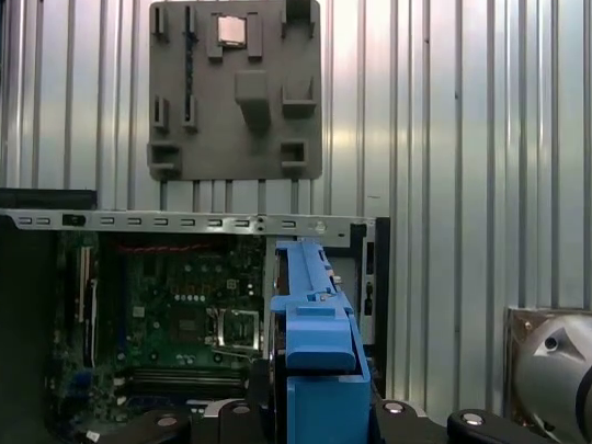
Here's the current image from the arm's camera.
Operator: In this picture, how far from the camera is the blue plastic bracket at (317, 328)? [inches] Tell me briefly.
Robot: The distance from the camera to the blue plastic bracket at (317, 328) is 4.7 in.
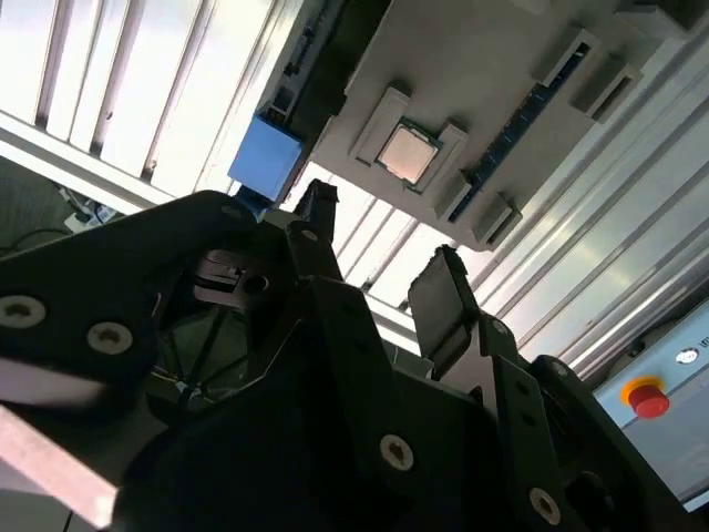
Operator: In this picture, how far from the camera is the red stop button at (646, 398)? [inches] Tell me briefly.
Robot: The distance from the camera to the red stop button at (646, 398) is 14.8 in.
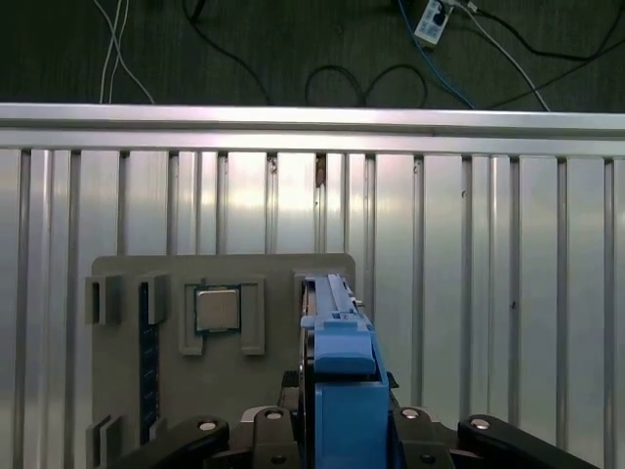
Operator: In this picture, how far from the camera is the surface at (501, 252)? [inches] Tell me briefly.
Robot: The distance from the camera to the surface at (501, 252) is 12.5 in.
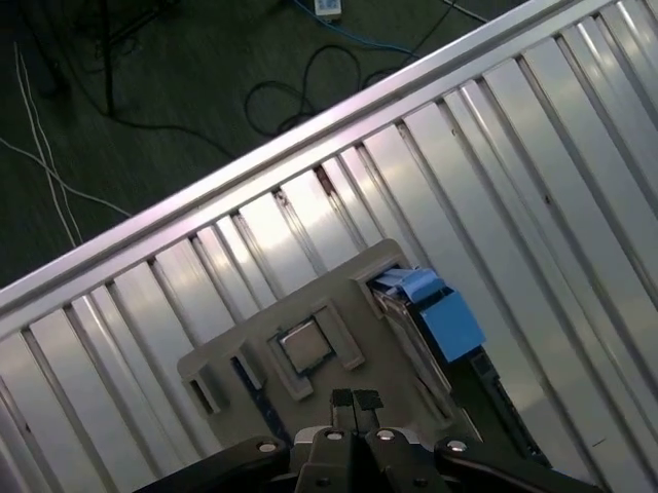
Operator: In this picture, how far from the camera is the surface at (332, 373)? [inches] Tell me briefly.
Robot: The distance from the camera to the surface at (332, 373) is 13.0 in.
